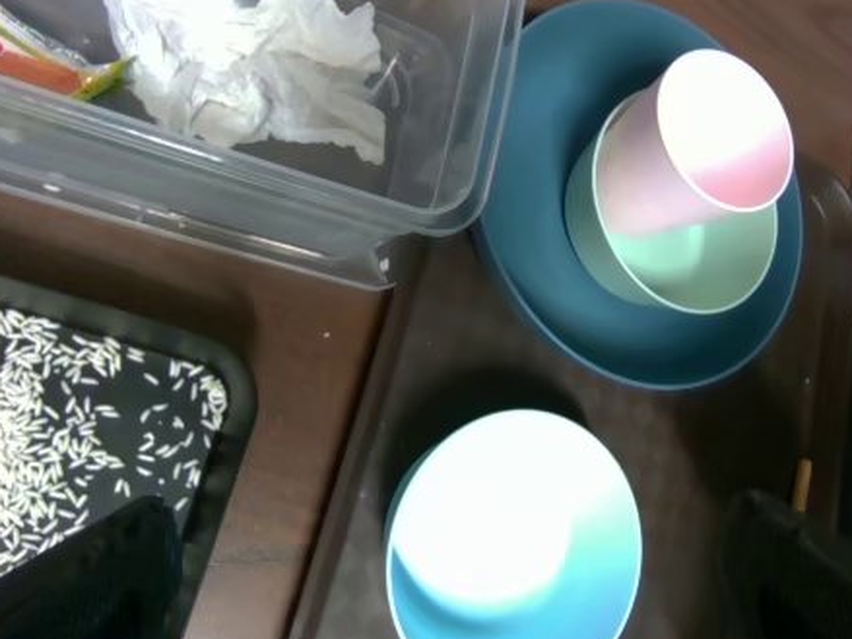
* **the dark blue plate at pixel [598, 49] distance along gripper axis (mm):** 298
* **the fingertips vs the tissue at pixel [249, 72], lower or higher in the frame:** lower
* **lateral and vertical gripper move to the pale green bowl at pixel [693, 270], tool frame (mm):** 137 right, then 64 down
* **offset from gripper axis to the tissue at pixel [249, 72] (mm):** 83 left, then 43 up
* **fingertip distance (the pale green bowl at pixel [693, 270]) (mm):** 292
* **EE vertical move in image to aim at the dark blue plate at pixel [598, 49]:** up
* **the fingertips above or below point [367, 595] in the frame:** above
